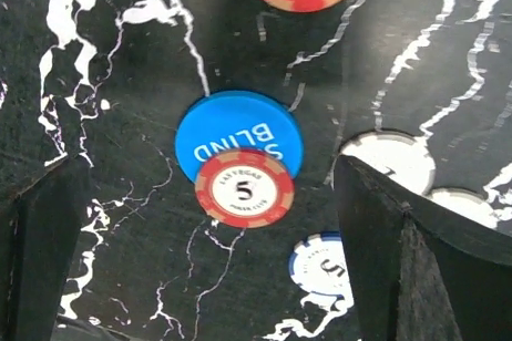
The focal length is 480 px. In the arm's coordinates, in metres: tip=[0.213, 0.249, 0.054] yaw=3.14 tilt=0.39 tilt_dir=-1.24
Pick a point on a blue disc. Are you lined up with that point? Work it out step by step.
Blue disc: at (237, 120)
Spot straight below the gripper: (224, 108)
Gap right in the picture ≈ 0.005 m
Gap up in the picture ≈ -0.005 m
Picture right, in the arm's axes = (cos(yaw), sin(yaw)) = (cos(3.14), sin(3.14)) = (-1.000, 0.002)
Picture up, in the arm's axes = (-sin(yaw), cos(yaw)) = (-0.002, -1.000)
Move = gap right · picture right + gap up · picture up = 0.005 · (-1.000, 0.002) + (-0.005) · (-0.002, -1.000) = (-0.005, 0.005) m
Target = tip + move = (0.213, 0.249) + (-0.005, 0.005) = (0.208, 0.254) m
Distance to move = √((-0.005)² + 0.005²) = 0.007 m
Lined up (within 0.02 m)? 0.007 < 0.02, so yes
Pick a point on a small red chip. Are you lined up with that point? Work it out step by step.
Small red chip: at (244, 185)
Spot straight below the gripper: (224, 108)
Gap right in the picture ≈ 0.008 m
Gap up in the picture ≈ -0.033 m
Picture right, in the arm's axes = (cos(yaw), sin(yaw)) = (cos(3.14), sin(3.14)) = (-1.000, 0.002)
Picture up, in the arm's axes = (-sin(yaw), cos(yaw)) = (-0.002, -1.000)
Move = gap right · picture right + gap up · picture up = 0.008 · (-1.000, 0.002) + (-0.033) · (-0.002, -1.000) = (-0.008, 0.033) m
Target = tip + move = (0.213, 0.249) + (-0.008, 0.033) = (0.205, 0.282) m
Distance to move = √((-0.008)² + 0.033²) = 0.034 m
Lined up (within 0.02 m)? 0.034 ≥ 0.02, so no
